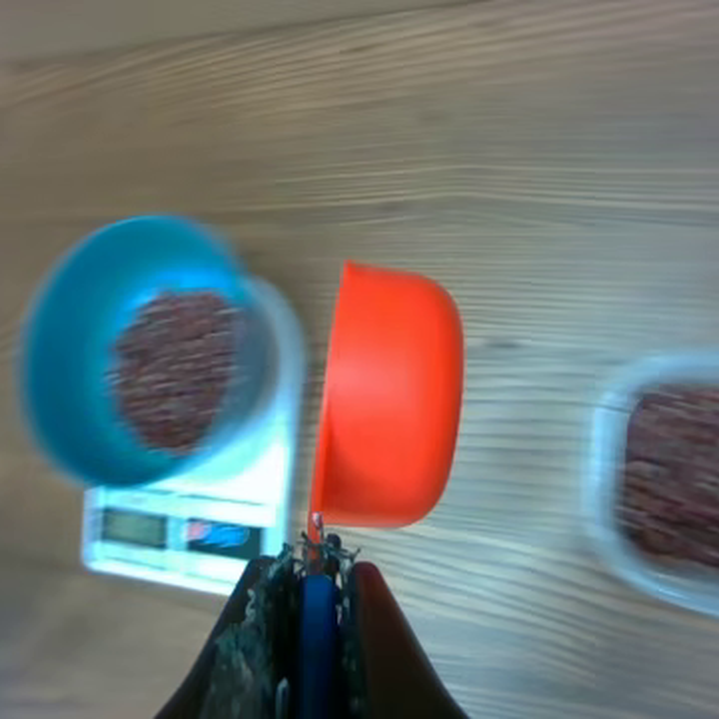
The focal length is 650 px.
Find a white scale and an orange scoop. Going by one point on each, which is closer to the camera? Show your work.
White scale: at (176, 530), depth ≈ 44.6 cm
Orange scoop: at (394, 358), depth ≈ 13.1 cm
Comparison: 13.1 < 44.6
Closer to the camera: orange scoop
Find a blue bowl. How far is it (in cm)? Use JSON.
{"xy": [146, 256], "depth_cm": 43.4}
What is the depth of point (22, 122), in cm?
61.7
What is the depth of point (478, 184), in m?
0.44
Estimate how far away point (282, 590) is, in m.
0.08
